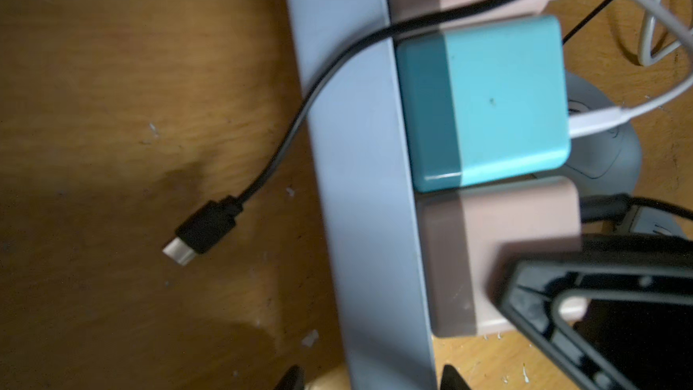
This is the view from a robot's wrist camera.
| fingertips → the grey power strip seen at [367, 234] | 2.1 in. |
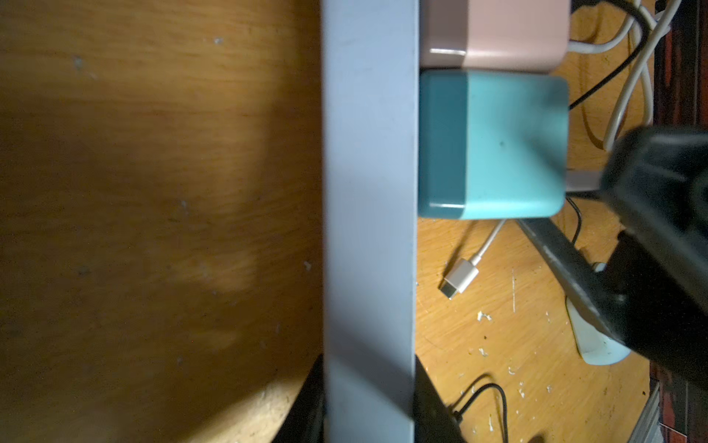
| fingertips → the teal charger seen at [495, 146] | 3.3 in. |
